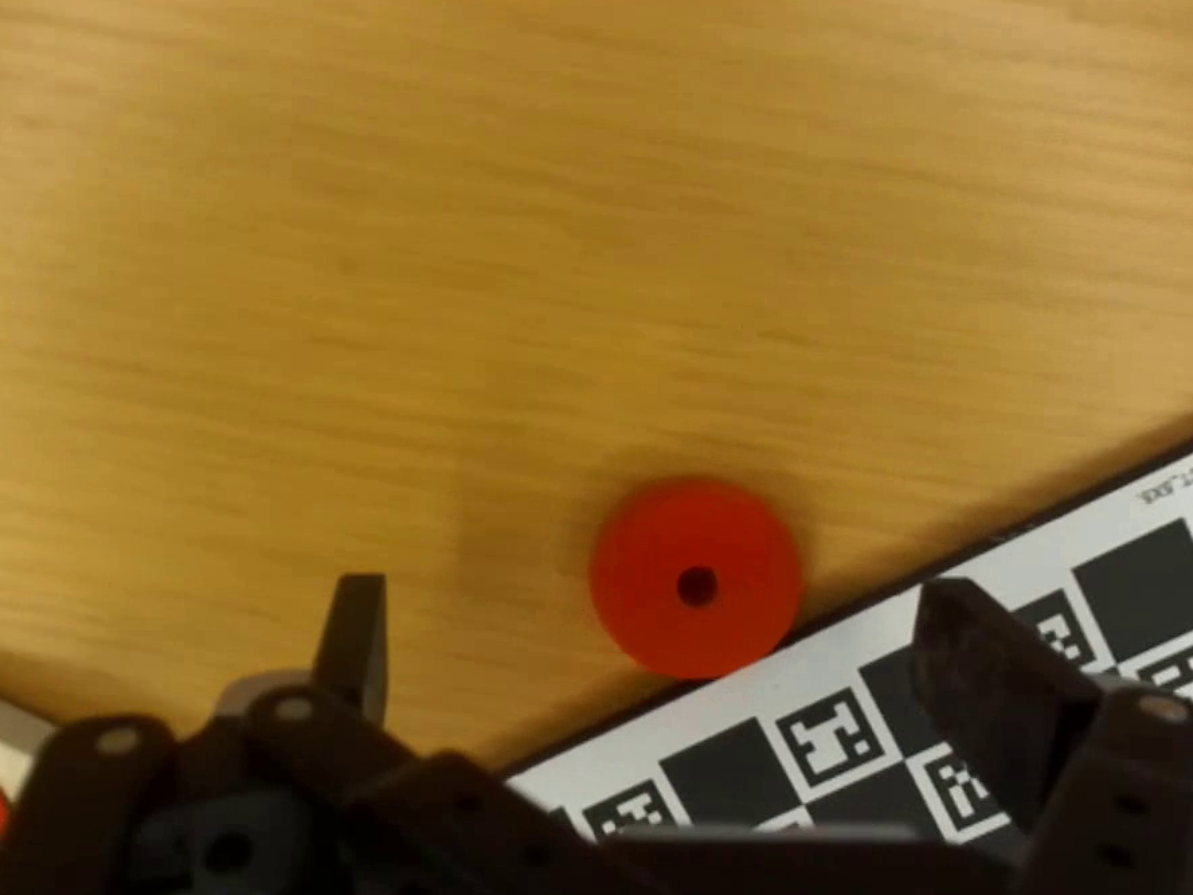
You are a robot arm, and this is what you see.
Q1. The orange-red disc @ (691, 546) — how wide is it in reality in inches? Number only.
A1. 1.5

